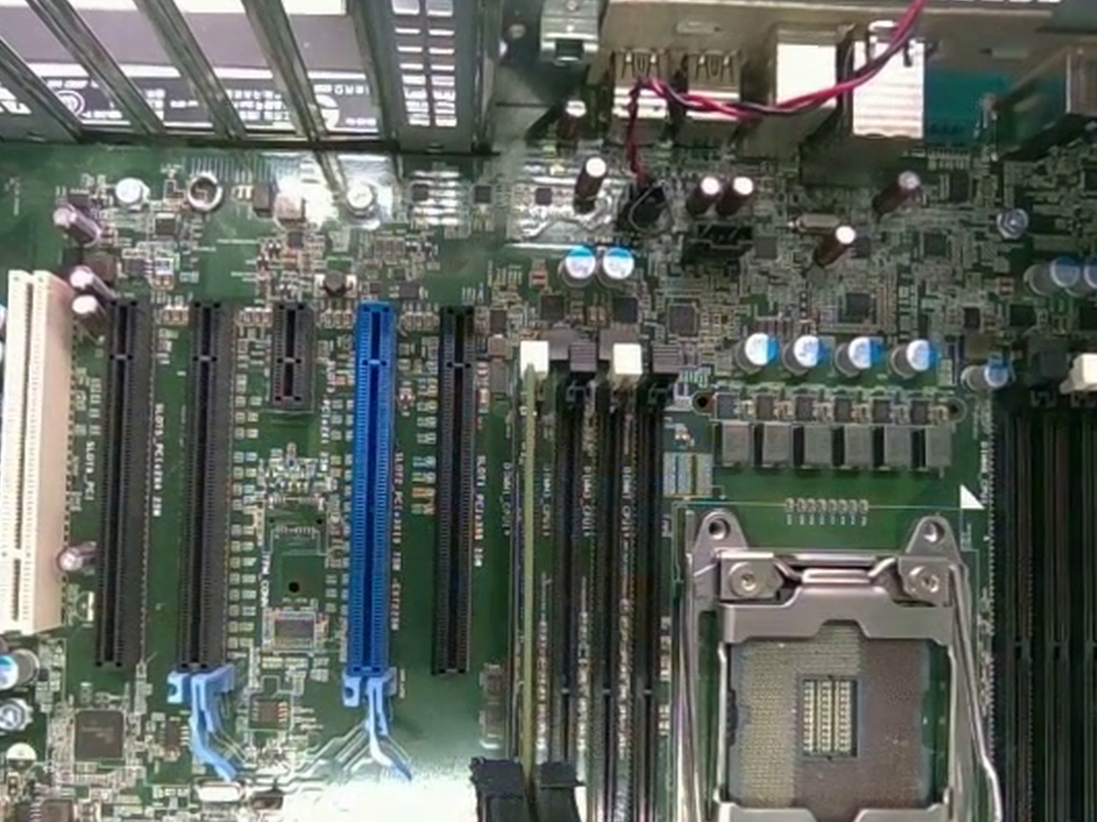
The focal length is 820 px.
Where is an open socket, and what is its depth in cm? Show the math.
Pixel: (835, 711)
Edge pixels: (677, 711), (985, 720)
Apparent size = √((985 - 677)² + (720 - 711)²) = 308 px
True size ≈ 7.9 cm
Depth = focal length · true size / apparent size = 820 · 7.9 / 308 = 21.0 cm
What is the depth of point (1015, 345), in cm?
21.3
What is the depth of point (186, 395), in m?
0.205
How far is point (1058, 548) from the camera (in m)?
0.208
